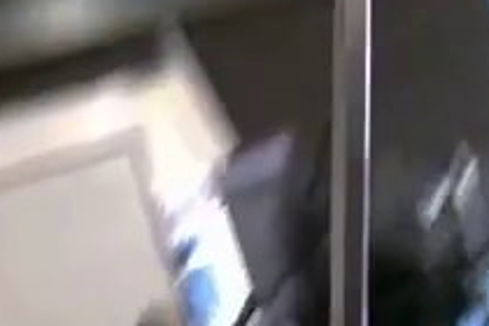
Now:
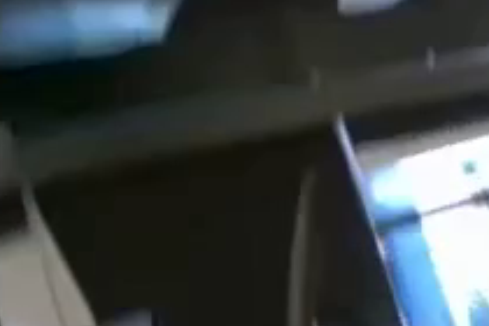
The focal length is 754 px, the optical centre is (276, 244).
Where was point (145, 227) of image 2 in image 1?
[279, 63]
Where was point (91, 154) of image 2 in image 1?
out of view
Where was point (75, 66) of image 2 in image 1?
out of view
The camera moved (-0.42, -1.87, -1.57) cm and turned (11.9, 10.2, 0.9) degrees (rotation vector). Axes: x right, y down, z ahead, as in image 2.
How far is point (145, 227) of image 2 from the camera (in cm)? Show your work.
In image 1: (279, 63)
Lens distortion: small
With the camera's turn undone = (279, 63) rotated by (-11.9, -10.2, -0.9) degrees = (143, 223)
Parallax in y = 223 - 227 = -4 px, too small to triangulate
Depth by eye ~ 319.4 cm
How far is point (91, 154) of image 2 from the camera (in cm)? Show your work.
In image 1: out of view, so can't triangulate
Depth by eye ~ 315.6 cm
